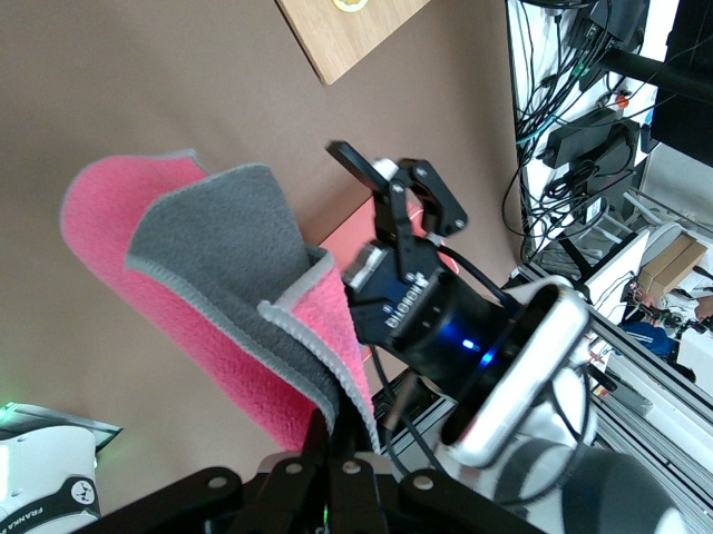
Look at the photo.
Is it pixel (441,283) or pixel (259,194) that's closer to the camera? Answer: pixel (259,194)
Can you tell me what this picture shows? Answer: A black robot gripper and a folded pink and grey cloth are seen over a brownish surface, with a cluttered workspace full of cables behind them.
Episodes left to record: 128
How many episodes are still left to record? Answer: 128 episodes
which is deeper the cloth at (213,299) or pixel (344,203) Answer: pixel (344,203)
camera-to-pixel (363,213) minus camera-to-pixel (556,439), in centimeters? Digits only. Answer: 48.1
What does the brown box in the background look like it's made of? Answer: Cardboard
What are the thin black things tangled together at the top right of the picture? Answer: Cables
